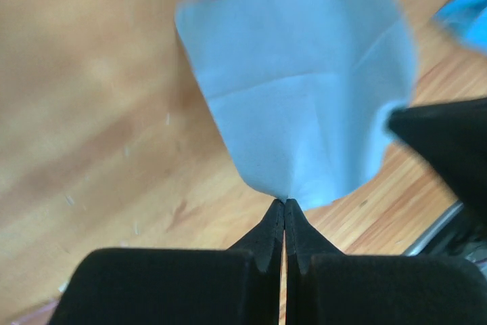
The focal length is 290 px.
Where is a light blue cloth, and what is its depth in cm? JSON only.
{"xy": [304, 68], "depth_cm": 17.6}
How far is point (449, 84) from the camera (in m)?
0.28
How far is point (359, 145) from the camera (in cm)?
16.5
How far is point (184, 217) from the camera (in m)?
0.19
